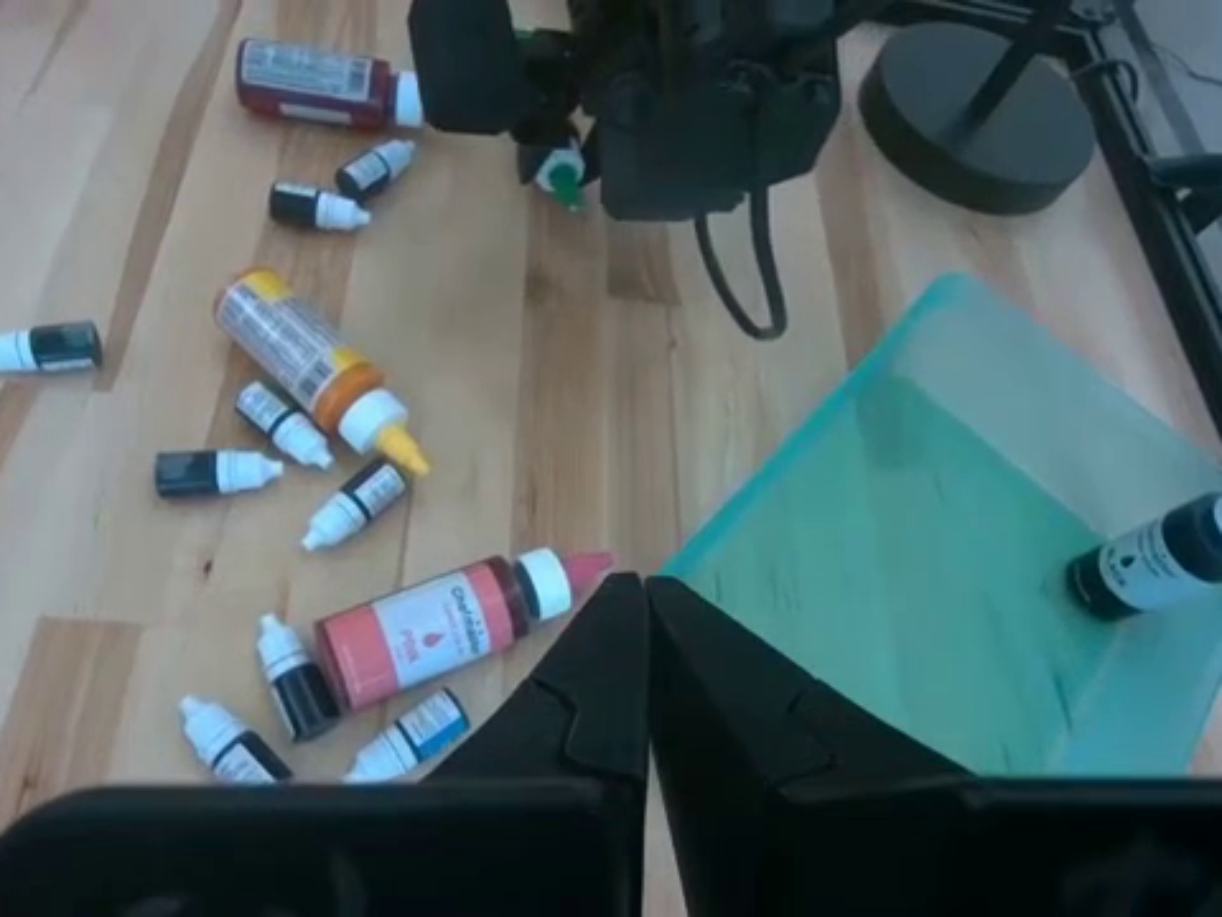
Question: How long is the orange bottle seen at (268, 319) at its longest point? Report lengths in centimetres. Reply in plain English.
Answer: The span of the orange bottle seen at (268, 319) along its longest direction is 11.6 cm.

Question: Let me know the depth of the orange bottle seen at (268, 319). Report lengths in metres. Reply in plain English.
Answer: The distance between the lens and the orange bottle seen at (268, 319) is 0.351 m.

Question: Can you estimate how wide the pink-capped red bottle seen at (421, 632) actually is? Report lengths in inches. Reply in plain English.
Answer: Measured across, the pink-capped red bottle seen at (421, 632) comes to 1.4 in.

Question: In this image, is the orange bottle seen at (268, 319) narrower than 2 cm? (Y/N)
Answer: N

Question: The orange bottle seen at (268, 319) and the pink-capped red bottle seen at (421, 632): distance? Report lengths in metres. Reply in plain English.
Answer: The straight-line distance between the orange bottle seen at (268, 319) and the pink-capped red bottle seen at (421, 632) is 0.151 m.

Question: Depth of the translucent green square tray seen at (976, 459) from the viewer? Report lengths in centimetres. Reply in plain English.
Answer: The distance from the camera to the translucent green square tray seen at (976, 459) is 42.8 cm.

